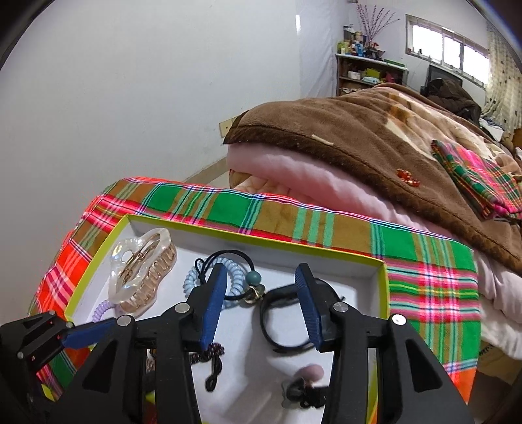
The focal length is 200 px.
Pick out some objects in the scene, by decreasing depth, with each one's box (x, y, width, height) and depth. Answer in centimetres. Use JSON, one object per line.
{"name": "brown blanket", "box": [224, 84, 298, 191], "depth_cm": 36.2}
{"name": "pink quilt", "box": [227, 143, 295, 216], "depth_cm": 31.7}
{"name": "black hair tie", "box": [194, 250, 67, 51], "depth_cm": 17.8}
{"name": "light blue coil hair tie", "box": [183, 256, 63, 54], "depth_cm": 16.9}
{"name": "clear hair claw clip", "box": [92, 228, 85, 94], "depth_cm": 15.4}
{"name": "black hair tie", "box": [259, 284, 55, 71], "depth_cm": 14.3}
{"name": "white shallow box", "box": [65, 215, 324, 209], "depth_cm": 10.8}

